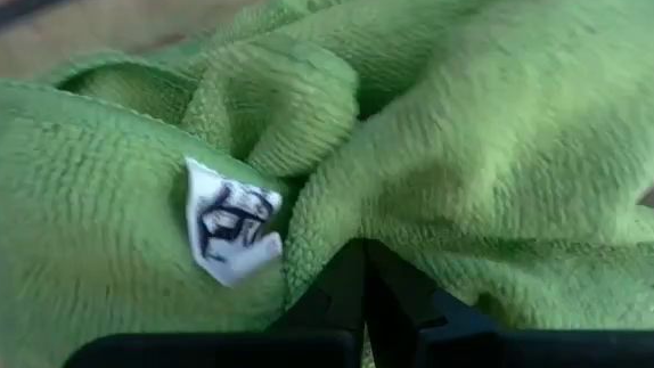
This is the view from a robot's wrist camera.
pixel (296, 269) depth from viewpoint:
99 mm
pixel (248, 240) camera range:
101 mm
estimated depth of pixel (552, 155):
98 mm
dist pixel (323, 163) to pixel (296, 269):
30 mm
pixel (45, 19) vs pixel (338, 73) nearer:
pixel (338, 73)
